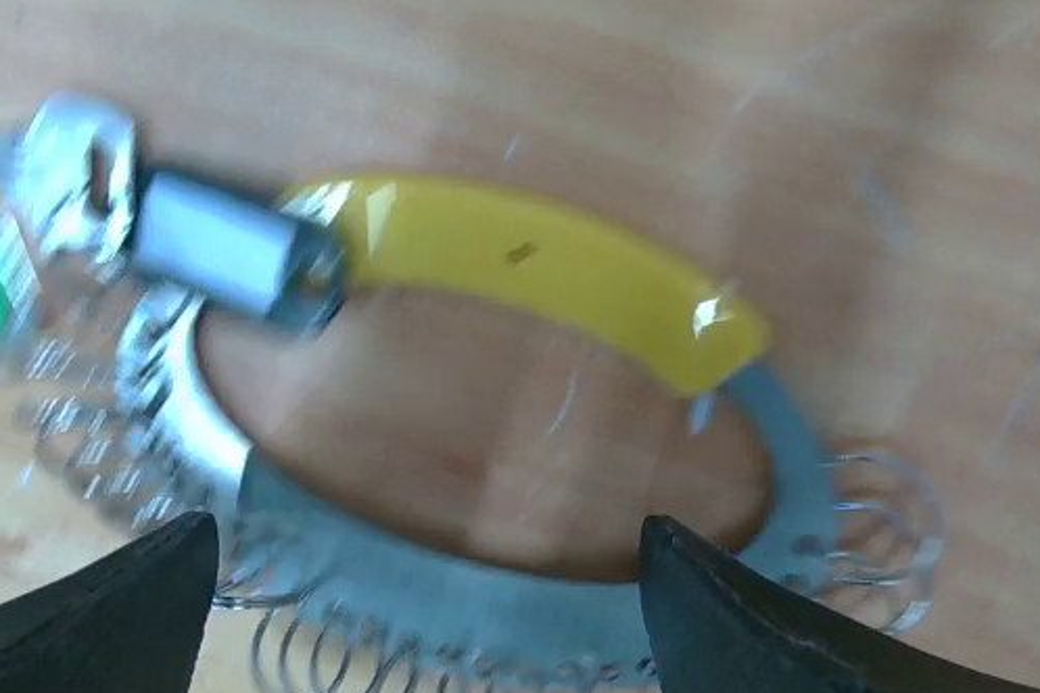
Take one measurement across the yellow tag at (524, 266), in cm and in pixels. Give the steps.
True span ≈ 8.4 cm
Endpoints: (291, 189), (765, 346)
Span in the image = √((765 − 291)² + (346 − 189)²) = 499 px
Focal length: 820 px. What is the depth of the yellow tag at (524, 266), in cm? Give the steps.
Depth = focal length × true span / span in the image = 820 × 8.4 / 499 = 13.8 cm
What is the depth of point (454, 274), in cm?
13.8
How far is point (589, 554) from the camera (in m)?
0.155
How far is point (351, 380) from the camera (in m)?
0.150
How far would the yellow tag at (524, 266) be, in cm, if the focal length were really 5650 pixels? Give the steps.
Depth = focal length × true span / span in the image = 5650 × 8.4 / 499 = 95.1 cm
